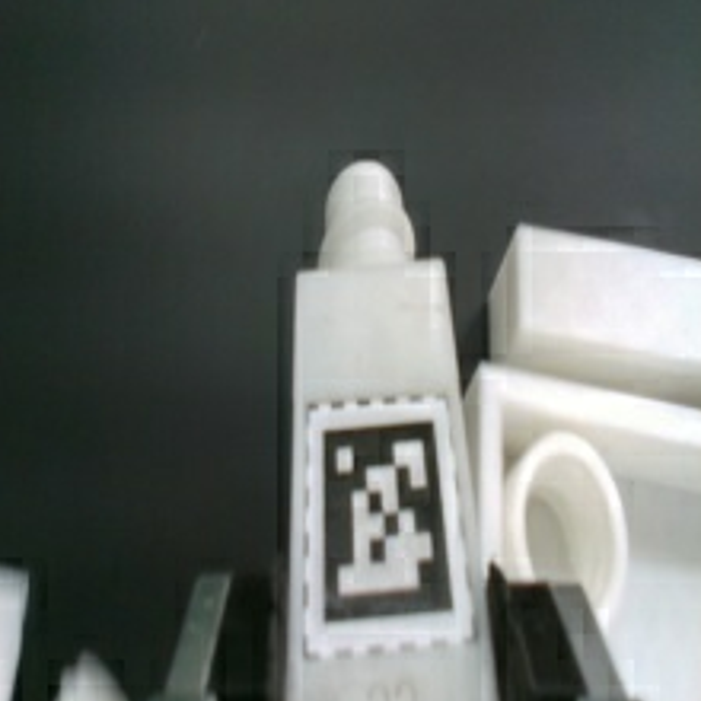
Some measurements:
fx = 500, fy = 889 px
point 1,243 range from camera: 17.9 centimeters
depth to point 157,489: 16.6 centimeters
point 183,97 z-depth: 19.4 centimeters
distance camera to point 125,654: 15.7 centimeters
